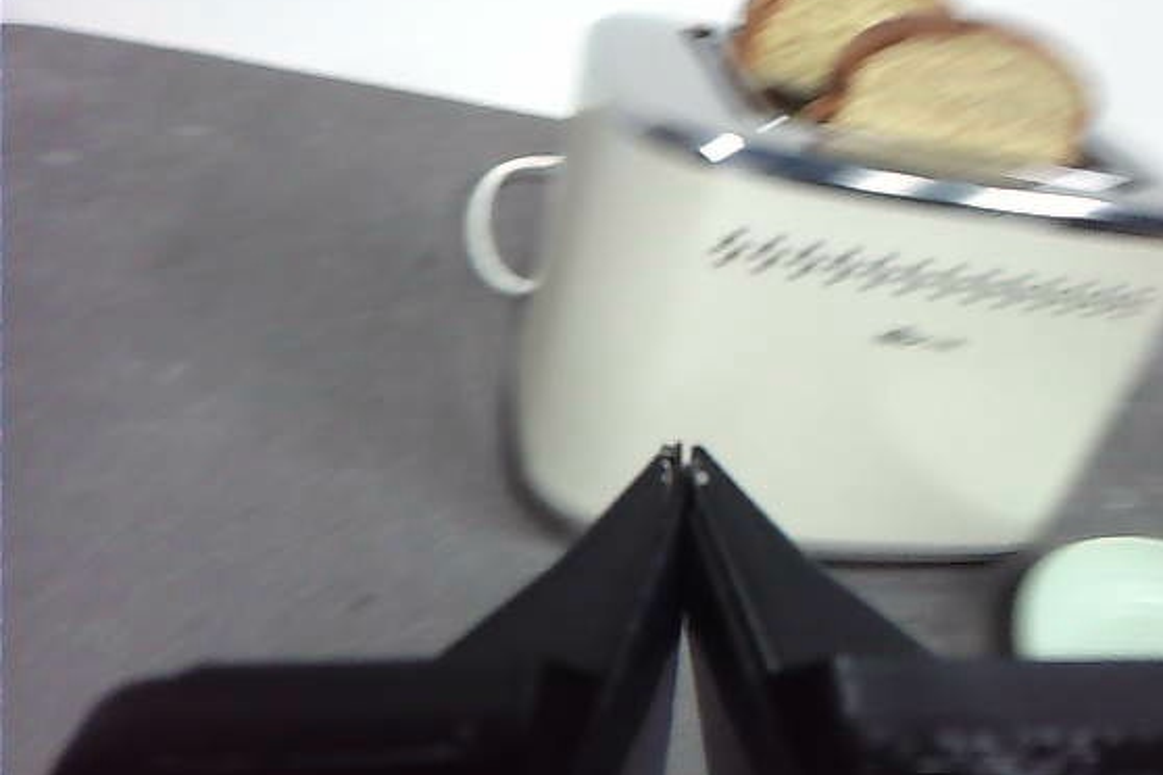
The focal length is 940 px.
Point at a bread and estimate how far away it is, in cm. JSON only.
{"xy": [955, 101], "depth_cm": 33.4}
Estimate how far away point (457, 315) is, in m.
0.515
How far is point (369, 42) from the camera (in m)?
0.756
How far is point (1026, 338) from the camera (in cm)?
35.5
